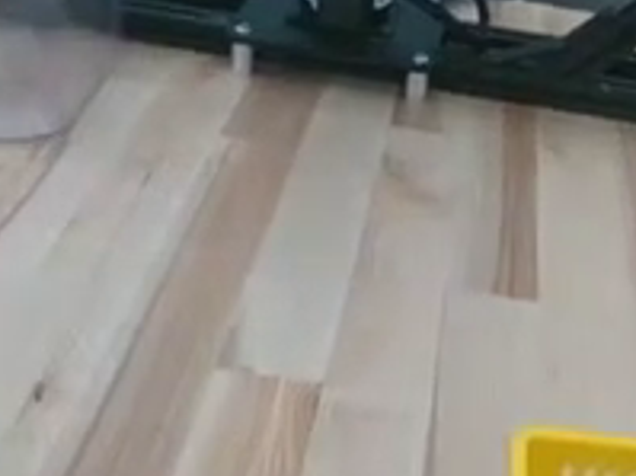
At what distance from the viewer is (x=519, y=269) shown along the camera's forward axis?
50.4 cm

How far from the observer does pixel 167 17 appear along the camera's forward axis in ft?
2.274

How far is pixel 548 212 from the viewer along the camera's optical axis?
0.553 metres

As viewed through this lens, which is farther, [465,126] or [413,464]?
[465,126]

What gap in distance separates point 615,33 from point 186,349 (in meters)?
0.364

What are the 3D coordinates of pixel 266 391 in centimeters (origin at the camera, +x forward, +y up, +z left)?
(41.8, -6.1, 1.9)

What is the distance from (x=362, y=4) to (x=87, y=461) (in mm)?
369

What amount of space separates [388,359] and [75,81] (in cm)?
24.8

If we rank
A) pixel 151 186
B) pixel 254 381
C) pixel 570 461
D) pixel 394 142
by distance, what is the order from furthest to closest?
pixel 394 142
pixel 151 186
pixel 254 381
pixel 570 461

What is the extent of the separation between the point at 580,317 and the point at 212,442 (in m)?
0.184

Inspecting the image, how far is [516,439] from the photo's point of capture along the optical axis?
314mm

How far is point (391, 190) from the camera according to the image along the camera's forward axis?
0.560m

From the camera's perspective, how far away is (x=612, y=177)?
1.953ft

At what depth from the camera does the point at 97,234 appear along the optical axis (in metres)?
0.507

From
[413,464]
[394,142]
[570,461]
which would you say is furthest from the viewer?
[394,142]

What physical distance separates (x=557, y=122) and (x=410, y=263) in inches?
7.99

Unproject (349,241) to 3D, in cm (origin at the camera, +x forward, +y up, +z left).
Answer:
(51.7, -0.2, -1.8)

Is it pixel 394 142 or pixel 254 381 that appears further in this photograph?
pixel 394 142

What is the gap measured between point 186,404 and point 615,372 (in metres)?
0.182

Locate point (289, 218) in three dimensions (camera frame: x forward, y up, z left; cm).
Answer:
(53.0, 0.9, 1.2)

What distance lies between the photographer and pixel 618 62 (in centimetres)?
68.4

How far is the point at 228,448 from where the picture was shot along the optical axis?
1.281 ft
